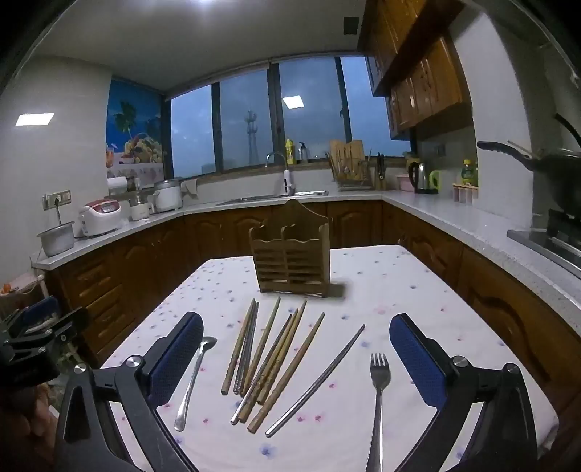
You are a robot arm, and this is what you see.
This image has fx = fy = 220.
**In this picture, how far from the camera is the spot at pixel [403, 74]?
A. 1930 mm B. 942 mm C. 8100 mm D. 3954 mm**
B. 942 mm

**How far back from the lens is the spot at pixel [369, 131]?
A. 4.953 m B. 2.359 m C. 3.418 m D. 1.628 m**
D. 1.628 m

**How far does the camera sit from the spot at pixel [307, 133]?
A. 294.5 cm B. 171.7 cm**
B. 171.7 cm

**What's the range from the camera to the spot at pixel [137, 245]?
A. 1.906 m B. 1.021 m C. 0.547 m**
B. 1.021 m

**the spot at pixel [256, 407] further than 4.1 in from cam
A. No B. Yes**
B. Yes

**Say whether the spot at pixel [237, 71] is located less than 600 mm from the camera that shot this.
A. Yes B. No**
B. No

